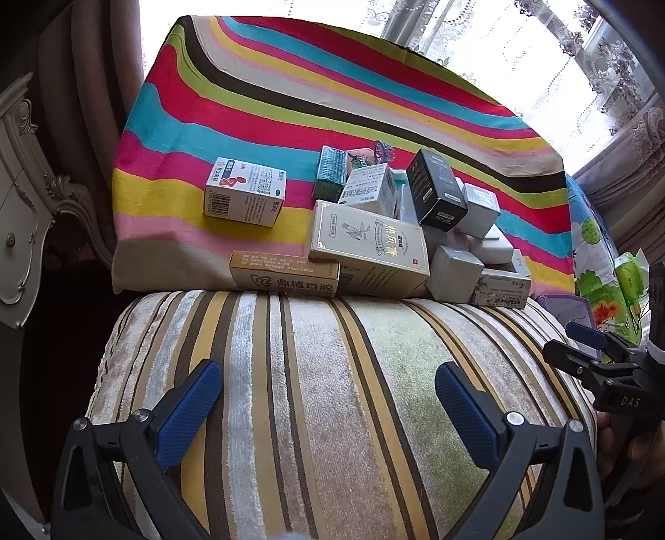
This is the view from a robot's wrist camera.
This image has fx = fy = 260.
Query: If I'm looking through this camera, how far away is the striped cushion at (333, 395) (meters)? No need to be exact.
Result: Roughly 0.11 m.
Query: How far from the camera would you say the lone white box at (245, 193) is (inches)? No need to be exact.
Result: Depth: 7 in.
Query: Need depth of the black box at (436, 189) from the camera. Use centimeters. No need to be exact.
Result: Roughly 21 cm from the viewpoint.
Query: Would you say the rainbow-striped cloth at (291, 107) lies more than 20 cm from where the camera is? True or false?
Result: True
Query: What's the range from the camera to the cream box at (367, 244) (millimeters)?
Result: Around 186 mm.
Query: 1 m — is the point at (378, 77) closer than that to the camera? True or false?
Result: True
